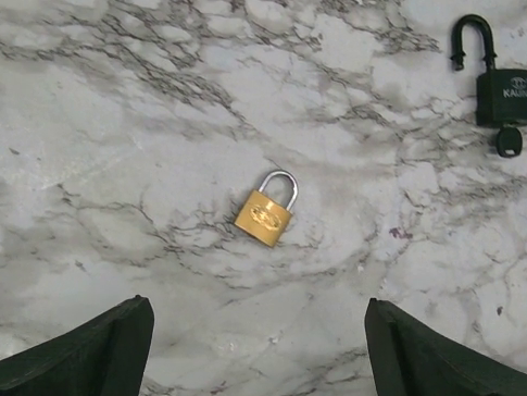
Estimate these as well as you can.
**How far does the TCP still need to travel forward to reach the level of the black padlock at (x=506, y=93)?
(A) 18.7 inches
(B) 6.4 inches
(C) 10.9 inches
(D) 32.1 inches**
(C)

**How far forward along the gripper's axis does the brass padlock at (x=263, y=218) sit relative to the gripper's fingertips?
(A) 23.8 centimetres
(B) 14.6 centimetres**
(B)

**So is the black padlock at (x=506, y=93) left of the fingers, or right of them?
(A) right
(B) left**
(A)

